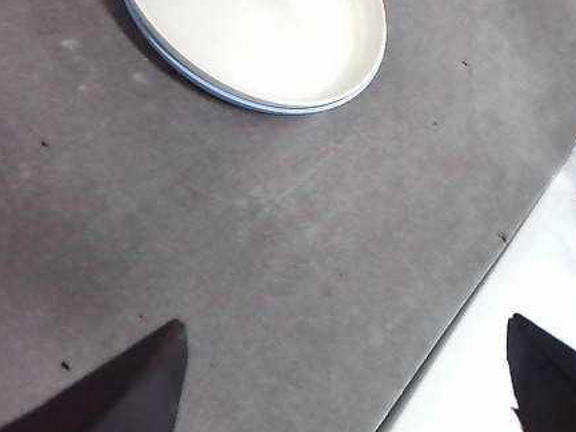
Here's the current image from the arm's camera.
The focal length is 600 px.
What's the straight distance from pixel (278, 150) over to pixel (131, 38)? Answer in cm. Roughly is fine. approximately 12 cm
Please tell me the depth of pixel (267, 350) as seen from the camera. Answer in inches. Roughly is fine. approximately 14 in
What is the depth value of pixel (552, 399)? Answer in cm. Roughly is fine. approximately 10 cm
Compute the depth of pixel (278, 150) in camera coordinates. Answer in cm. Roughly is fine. approximately 42 cm
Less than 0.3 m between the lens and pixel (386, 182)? no
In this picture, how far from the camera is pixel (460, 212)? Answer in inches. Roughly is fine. approximately 18 in
